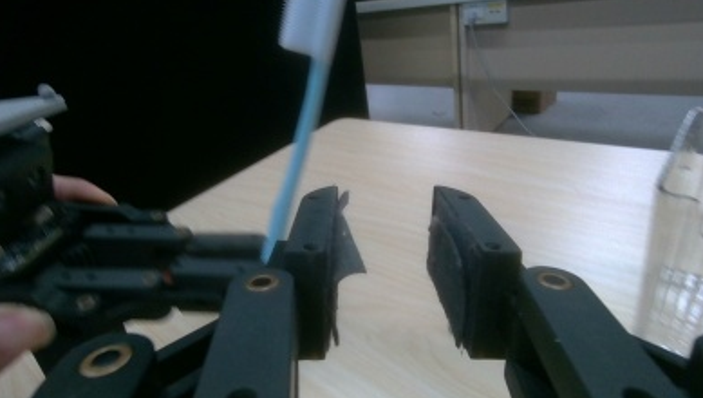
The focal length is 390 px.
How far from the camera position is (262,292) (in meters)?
0.065

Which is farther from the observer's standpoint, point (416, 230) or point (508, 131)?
point (508, 131)

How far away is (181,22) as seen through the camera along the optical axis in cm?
106.6

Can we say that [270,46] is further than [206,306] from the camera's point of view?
Yes

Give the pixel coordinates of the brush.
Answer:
(299, 129)

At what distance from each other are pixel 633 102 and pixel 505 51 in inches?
40.54

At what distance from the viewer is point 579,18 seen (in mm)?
1311

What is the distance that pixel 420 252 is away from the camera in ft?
1.113

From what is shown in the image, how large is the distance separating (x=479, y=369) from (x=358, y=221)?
0.621 ft

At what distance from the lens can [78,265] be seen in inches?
6.50

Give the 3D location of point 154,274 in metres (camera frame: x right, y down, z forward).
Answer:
(-0.079, 0.030, 0.158)

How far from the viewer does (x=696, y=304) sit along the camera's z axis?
0.665 ft

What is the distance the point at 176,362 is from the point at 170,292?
105mm

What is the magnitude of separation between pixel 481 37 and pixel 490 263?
5.473 feet

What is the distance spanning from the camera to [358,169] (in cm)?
49.3

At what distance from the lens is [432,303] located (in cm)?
28.9

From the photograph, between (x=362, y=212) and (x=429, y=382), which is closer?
(x=429, y=382)

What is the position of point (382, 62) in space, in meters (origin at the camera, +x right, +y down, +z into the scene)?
(0.147, -0.649, 1.852)
